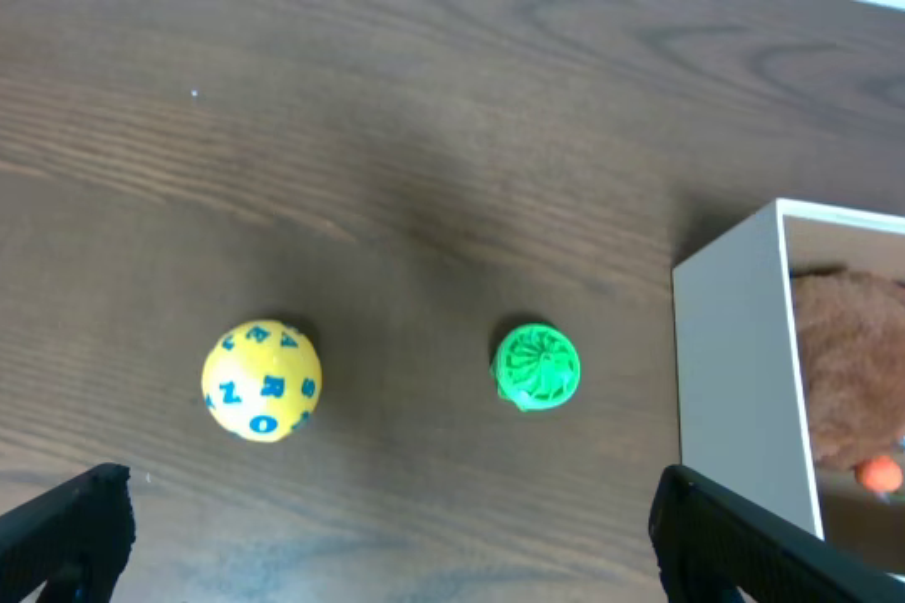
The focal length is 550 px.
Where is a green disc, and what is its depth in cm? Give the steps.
Pixel: (535, 362)
Edge pixels: (523, 325), (548, 407)
Size in the image = √((548 − 523)² + (407 − 325)²) = 86 px
Physical size ≈ 5.1 cm
Distance from the camera = focal length × physical size / size in the image = 550 × 5.1 / 86 = 32.6 cm
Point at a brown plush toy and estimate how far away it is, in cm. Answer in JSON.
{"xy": [855, 310], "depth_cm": 29.9}
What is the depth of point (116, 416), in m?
0.326
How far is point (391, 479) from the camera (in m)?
0.327
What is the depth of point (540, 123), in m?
0.425
